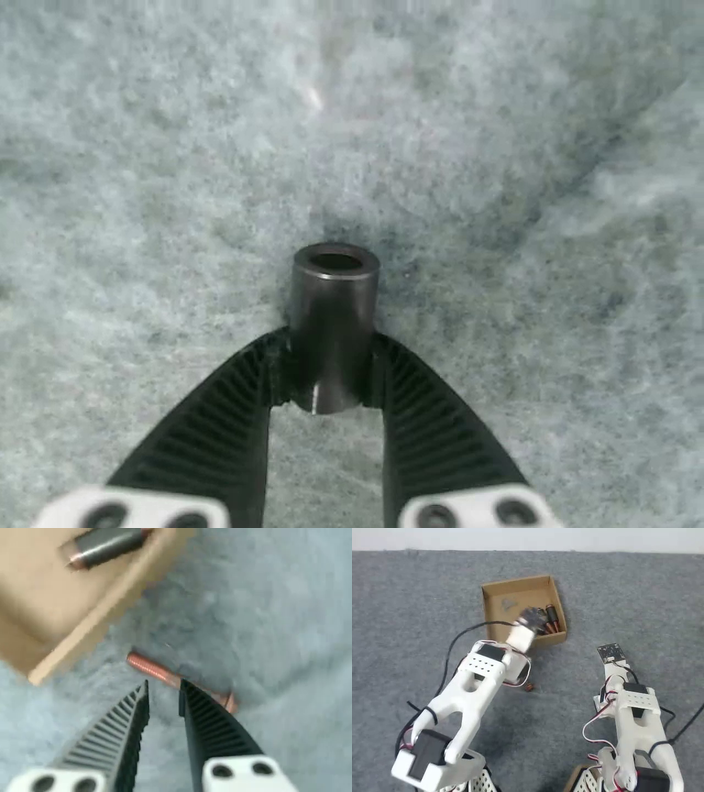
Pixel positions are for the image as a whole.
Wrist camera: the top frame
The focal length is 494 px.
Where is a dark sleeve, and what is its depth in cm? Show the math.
Position in the image: (333, 319)
Opposite edges: (323, 413), (338, 243)
Size in the image = sqrt((338 - 323)**2 + (413 - 243)**2) = 171 px
Physical size ~ 3.9 cm
Distance from the camera = focal length * physical size / size in the image = 494 * 3.9 / 171 = 11.3 cm
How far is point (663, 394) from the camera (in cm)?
13.2
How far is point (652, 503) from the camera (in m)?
0.141
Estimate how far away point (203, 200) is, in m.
0.114
